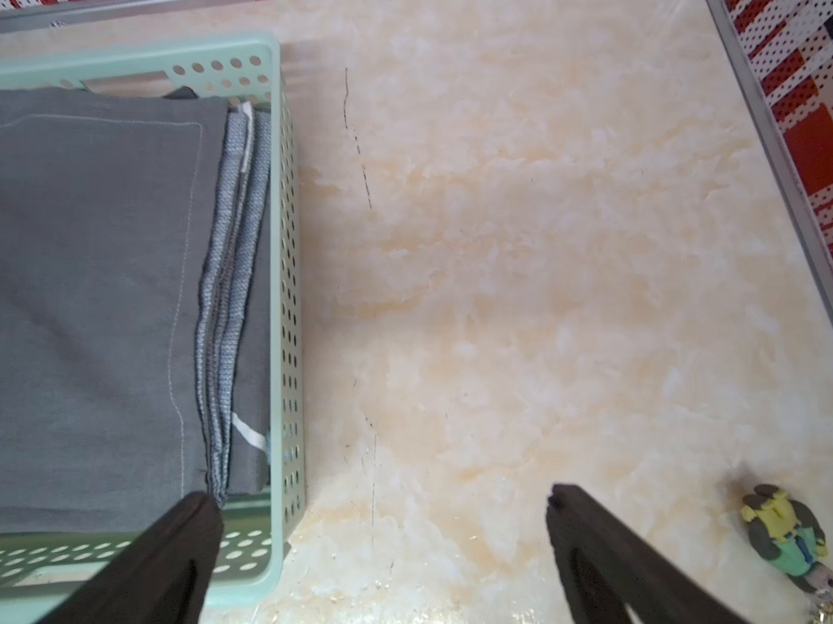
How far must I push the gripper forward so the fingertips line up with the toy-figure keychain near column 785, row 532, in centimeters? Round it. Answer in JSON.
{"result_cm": 8}
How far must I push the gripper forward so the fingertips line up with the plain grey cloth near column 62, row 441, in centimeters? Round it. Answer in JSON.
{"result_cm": 8}
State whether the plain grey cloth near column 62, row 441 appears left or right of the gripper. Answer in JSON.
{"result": "left"}
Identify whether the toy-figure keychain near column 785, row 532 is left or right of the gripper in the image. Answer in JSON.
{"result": "right"}
